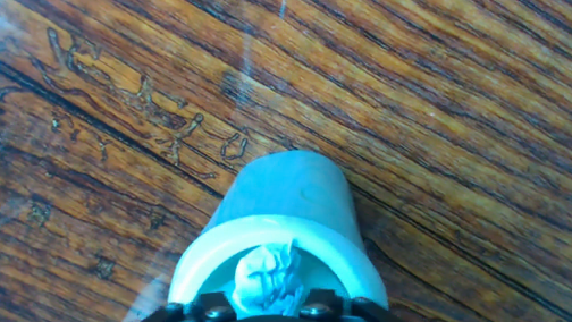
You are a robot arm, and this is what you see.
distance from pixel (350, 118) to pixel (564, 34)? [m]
approx. 0.157 metres

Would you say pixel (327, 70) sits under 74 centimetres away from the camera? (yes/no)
yes

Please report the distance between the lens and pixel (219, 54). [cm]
approx. 38.3 centimetres

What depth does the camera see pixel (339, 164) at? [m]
approx. 0.412 metres

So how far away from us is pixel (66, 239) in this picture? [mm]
approx. 466 millimetres

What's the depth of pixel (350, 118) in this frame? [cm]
approx. 39.5 centimetres

